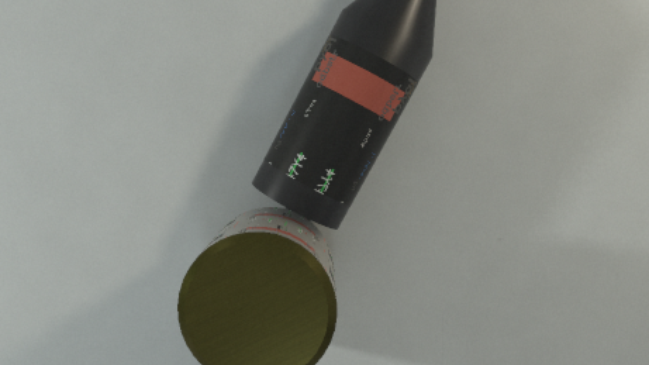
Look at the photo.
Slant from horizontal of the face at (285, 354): 0 degrees
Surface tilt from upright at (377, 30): 78 degrees
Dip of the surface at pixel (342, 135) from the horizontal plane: 9 degrees
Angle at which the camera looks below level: 85 degrees
